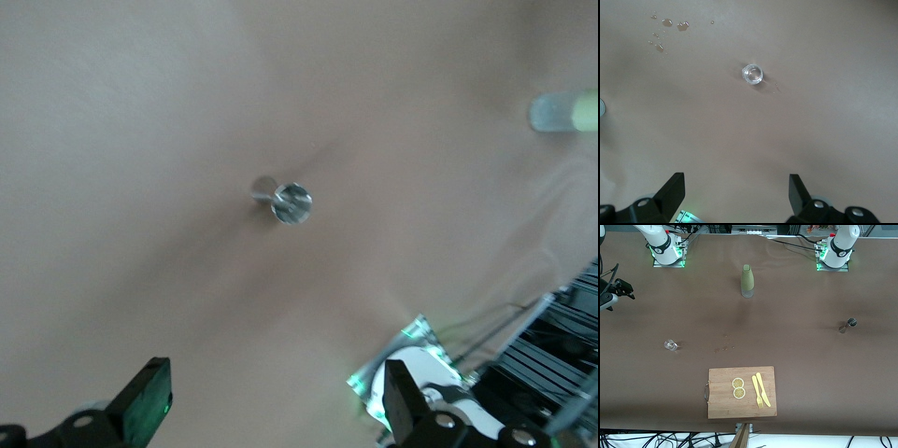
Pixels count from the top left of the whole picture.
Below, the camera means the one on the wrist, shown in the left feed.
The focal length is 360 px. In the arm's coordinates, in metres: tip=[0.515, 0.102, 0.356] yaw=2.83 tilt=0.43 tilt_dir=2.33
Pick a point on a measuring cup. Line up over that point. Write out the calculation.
Measuring cup: pixel (291, 201)
Spot straight below the gripper: (194, 205)
Error right in the image ≈ 0.101 m
Error up in the image ≈ 0.017 m
Image right, in the arm's axes = (cos(yaw), sin(yaw)) = (cos(2.83), sin(2.83)) = (-0.952, 0.307)
Image up, in the arm's axes = (-sin(yaw), cos(yaw)) = (-0.307, -0.952)
Move = error right × image right + error up × image up = 0.101 × (-0.952, 0.307) + 0.017 × (-0.307, -0.952) = (-0.101, 0.015) m
Target = tip + move = (0.515, 0.102) + (-0.101, 0.015) = (0.414, 0.117) m
Distance to move = √((-0.101)² + 0.015²) = 0.102 m
Lined up before the move (within 0.02 m)? 0.102 ≥ 0.02, so no
